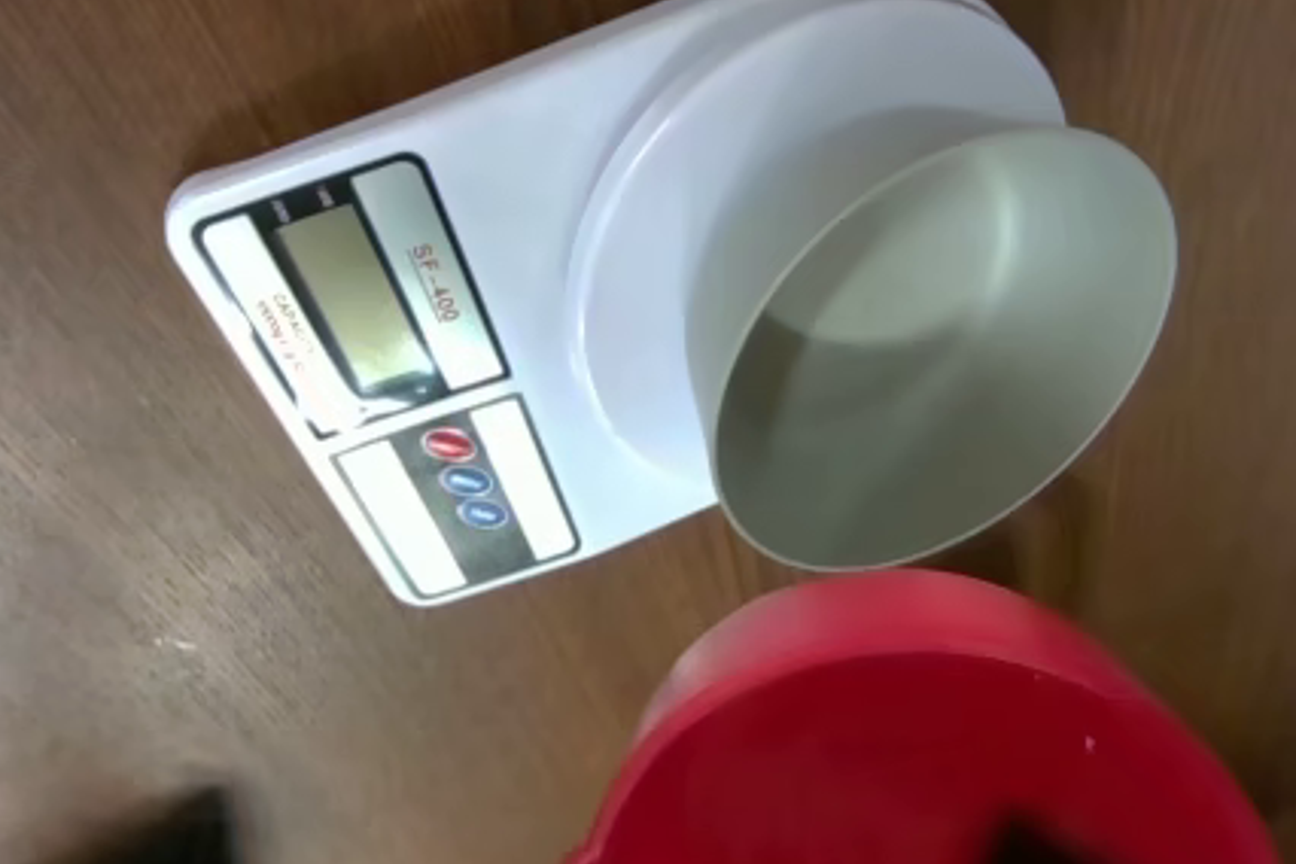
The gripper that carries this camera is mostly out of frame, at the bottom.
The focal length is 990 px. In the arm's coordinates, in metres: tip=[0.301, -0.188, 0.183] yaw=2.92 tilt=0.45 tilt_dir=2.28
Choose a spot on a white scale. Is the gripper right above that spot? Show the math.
White scale: at (442, 260)
Going straight down, the gripper lands at: (336, 164)
Gap right in the image: about 0.020 m
Gap up in the image: about -0.026 m
Image right, in the arm's axes = (cos(yaw), sin(yaw)) = (cos(2.92), sin(2.92)) = (-0.976, 0.220)
Image up, in the arm's axes = (-sin(yaw), cos(yaw)) = (-0.220, -0.976)
Move = gap right * image right + gap up * image up = 0.020 * (-0.976, 0.220) + (-0.026) * (-0.220, -0.976) = (-0.014, 0.030) m
Goal = tip + move = (0.301, -0.188) + (-0.014, 0.030) = (0.287, -0.158) m
Length of the move = sqrt((-0.014)^2 + 0.030^2) = 0.033 m
Lined up (within 0.02 m)? 0.033 >= 0.02, so no
